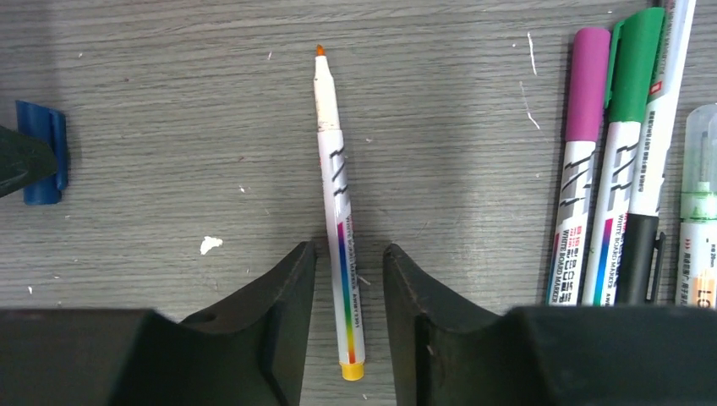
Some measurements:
### Tell me if the tool tip is pointed at the pen located at (336,203) with no more than 0.8 cm of miss.
no

### What is the current distance between the fingertips and the blue cap located at (41,120) (cm)? Just the number.
13.2

### Estimate depth: the pen located at (336,203). Use cm. Just the number.
14.2

